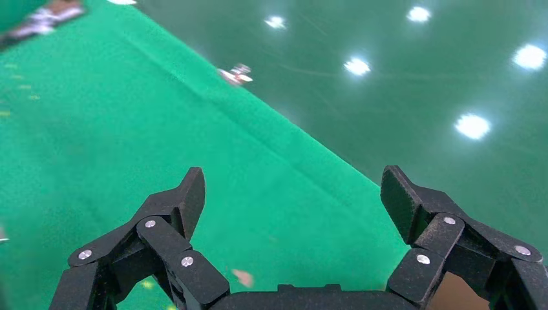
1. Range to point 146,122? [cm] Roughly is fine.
Maybe 60 cm.
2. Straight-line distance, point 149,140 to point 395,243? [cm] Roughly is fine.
That's roughly 49 cm.
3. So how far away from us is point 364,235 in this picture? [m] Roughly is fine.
0.43 m from the camera.
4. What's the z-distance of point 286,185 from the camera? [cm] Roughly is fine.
It's about 49 cm away.
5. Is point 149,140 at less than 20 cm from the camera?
no
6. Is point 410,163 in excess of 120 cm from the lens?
no
